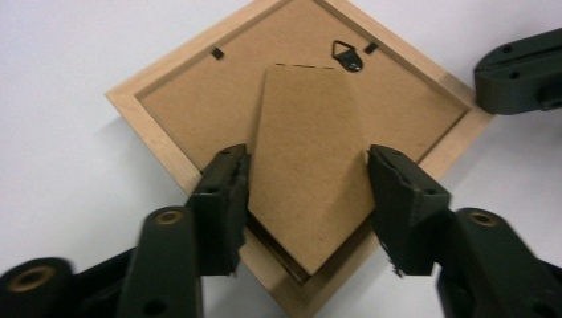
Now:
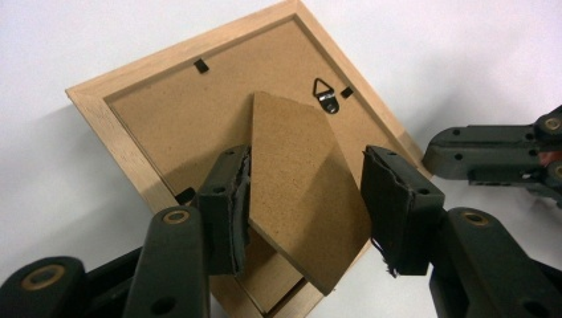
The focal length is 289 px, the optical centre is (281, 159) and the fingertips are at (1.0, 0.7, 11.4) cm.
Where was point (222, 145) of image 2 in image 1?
[241, 118]
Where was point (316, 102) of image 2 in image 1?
[336, 64]
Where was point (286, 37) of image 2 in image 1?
[298, 10]
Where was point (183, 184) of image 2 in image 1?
[207, 159]
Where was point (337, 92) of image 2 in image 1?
[359, 49]
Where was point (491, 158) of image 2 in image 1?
[558, 64]
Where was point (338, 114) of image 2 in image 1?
[363, 71]
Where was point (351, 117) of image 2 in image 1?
[379, 71]
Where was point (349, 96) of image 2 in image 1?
[373, 50]
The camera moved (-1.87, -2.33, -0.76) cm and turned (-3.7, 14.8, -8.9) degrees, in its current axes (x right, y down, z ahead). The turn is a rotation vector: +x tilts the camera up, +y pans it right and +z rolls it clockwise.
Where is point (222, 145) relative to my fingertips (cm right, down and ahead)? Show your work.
In image 1: (241, 118)
Lens distortion: small
With the camera's turn undone = (241, 118) rotated by (3.7, -14.8, 8.9) degrees = (169, 83)
Parallax in y = 83 - 145 = -62 px
Pixels from centre = 83 - 159 = -76 px
Depth = (focal length × move down - pixels from centre × move ahead) / parallax = (289 × (-2.33) - (-76) × (-0.76)) / (-62) = (-673.37 - 57.76) / (-62) = -731.13 / (-62) = 11.8 cm
Right of the camera = (x - centre x) × depth / focal length = (222 - 281) × 11.8 / 289 = -2.4 cm
Down from the camera = (y - centre y) × depth / focal length = (145 - 159) × 11.8 / 289 = -0.6 cm
From the fingertips = (right, down, depth) - fingertips = (-2.4, -0.6, 11.8) - (1.0, 0.7, 11.4) = (-3.4, -1.3, 0.4) cm
Would closing now pinch that exact spot? maybe
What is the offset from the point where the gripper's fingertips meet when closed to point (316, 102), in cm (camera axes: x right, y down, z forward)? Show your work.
In image 1: (336, 64)
Lens distortion: small
With the camera's turn undone = (336, 64) rotated by (3.7, -14.8, 8.9) degrees = (277, 49)
Parallax in y = 49 - 102 = -53 px
Pixels from centre = 49 - 159 = -110 px
Depth = (focal length × move down - pixels from centre × move ahead) / parallax = (289 × (-2.33) - (-110) × (-0.76)) / (-53) = (-673.37 - 83.6) / (-53) = -756.97 / (-53) = 14.3 cm
Right of the camera = (x - centre x) × depth / focal length = (316 - 281) × 14.3 / 289 = 1.7 cm
Down from the camera = (y - centre y) × depth / focal length = (102 - 159) × 14.3 / 289 = -2.8 cm
From the fingertips = (right, down, depth) - fingertips = (1.7, -2.8, 14.3) - (1.0, 0.7, 11.4) = (0.7, -3.5, 2.9) cm
Would closing now pinch that exact spot? no
